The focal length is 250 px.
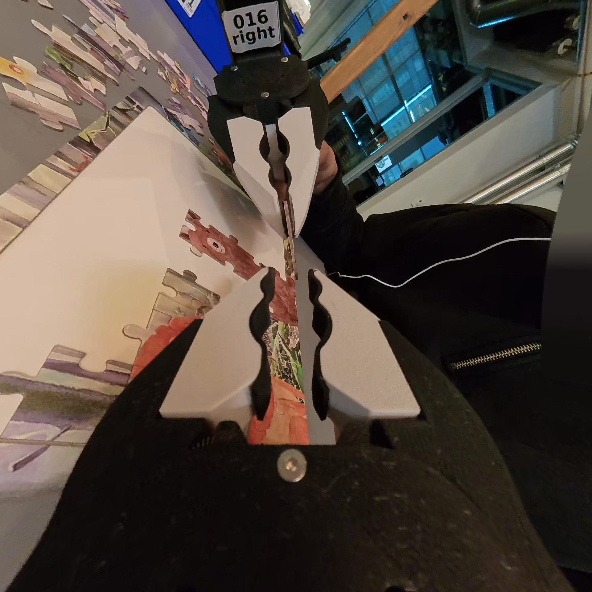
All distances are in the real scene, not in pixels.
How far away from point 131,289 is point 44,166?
0.078m

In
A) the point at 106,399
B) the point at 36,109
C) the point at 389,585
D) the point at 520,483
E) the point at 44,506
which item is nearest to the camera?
the point at 389,585

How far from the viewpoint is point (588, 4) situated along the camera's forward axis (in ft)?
5.489

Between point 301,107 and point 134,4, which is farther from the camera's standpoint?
point 134,4

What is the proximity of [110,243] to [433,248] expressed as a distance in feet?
1.163

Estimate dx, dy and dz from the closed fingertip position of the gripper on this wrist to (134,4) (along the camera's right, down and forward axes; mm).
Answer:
(-191, -330, 141)

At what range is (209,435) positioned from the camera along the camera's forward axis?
0.205 feet

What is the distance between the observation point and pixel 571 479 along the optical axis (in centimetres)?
17.3

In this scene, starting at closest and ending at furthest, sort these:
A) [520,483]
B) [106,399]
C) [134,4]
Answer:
[106,399]
[520,483]
[134,4]

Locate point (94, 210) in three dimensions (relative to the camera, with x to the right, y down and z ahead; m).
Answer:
(-0.116, -0.049, 0.143)

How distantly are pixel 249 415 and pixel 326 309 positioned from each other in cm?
4.9

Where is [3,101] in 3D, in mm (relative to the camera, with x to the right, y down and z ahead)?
(-153, -102, 130)

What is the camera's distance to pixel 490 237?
12.04 inches

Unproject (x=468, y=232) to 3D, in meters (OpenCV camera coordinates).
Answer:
(0.226, -0.083, 0.324)

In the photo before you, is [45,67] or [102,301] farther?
[45,67]

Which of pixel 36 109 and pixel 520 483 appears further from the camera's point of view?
pixel 520 483

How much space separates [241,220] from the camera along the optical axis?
0.884 feet

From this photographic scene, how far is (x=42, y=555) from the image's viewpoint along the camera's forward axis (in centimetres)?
4.2

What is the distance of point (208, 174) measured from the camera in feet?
0.845

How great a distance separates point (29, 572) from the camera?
4.1 centimetres

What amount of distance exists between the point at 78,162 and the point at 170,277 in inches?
3.28

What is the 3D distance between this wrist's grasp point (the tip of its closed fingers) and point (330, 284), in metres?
0.040

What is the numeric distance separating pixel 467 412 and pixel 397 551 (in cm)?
3.9

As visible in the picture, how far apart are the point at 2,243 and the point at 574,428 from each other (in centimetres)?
36.9

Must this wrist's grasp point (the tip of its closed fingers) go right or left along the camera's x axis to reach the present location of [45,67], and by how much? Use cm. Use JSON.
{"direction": "left", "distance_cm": 16.1}

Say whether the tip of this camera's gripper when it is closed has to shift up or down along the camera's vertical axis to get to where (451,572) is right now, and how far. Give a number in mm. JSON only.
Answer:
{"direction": "down", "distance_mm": 57}

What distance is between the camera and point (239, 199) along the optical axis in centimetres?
28.7
